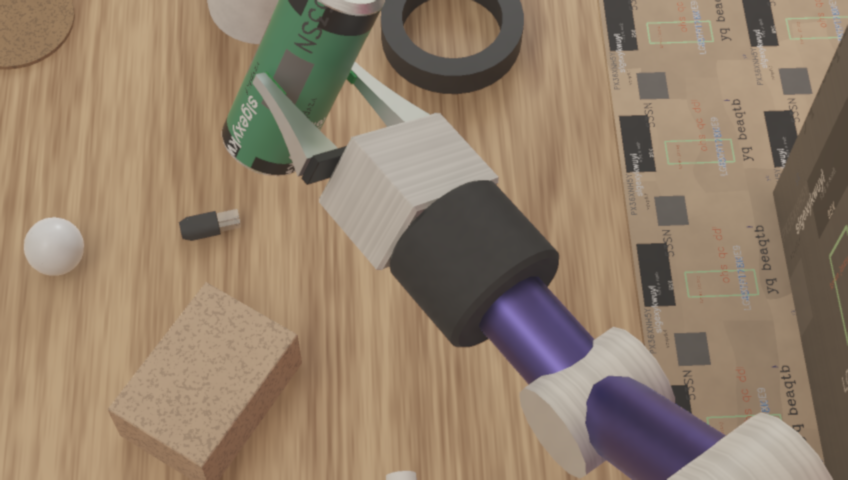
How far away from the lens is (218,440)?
881mm

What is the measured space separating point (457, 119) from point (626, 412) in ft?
1.393

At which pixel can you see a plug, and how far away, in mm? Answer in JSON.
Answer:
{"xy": [208, 224], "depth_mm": 993}

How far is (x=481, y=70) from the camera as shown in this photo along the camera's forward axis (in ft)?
3.433

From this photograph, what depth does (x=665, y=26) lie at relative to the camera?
76.41 inches

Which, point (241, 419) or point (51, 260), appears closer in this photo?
point (241, 419)

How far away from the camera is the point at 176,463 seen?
0.903 metres

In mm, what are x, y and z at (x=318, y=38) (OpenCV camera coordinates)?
(-57, -109, 770)

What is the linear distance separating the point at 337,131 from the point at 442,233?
33.4cm

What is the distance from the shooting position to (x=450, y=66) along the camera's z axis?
1.048 meters

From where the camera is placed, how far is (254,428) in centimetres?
93.2

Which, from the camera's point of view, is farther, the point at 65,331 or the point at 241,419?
the point at 65,331

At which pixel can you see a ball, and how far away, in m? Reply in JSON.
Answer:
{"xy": [53, 246], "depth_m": 0.956}

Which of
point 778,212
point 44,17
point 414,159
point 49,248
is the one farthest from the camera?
point 778,212

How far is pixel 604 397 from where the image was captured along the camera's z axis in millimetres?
691

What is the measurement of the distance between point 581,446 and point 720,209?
3.791 feet

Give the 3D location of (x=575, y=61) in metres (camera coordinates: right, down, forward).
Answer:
(0.115, -0.136, 1.081)

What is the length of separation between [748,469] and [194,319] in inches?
17.20

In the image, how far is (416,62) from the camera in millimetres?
1049
